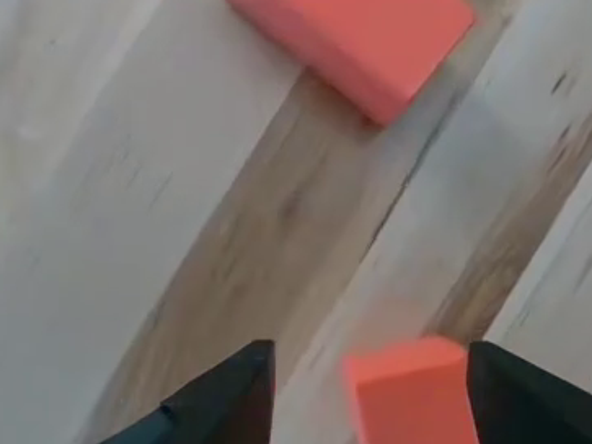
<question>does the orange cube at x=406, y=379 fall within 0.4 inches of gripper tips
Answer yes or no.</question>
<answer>no</answer>
